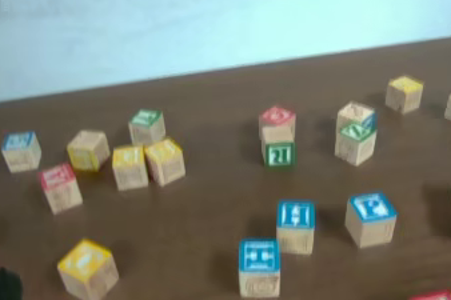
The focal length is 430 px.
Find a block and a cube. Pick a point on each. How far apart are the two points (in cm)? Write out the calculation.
Block: pixel (87, 266), depth ≈ 32.5 cm
Cube: pixel (22, 148), depth ≈ 46.2 cm
Difference in the image plane ≈ 14.4 cm
Depth difference = 46.2 − 32.5 = 13.7 cm
Straight-line distance = √(difference in the image plane² + depth difference²) = √(14.4² + 13.7²) = 19.9 cm
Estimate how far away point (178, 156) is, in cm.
43.7
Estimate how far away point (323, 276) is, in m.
0.34
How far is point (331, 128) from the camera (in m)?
0.51
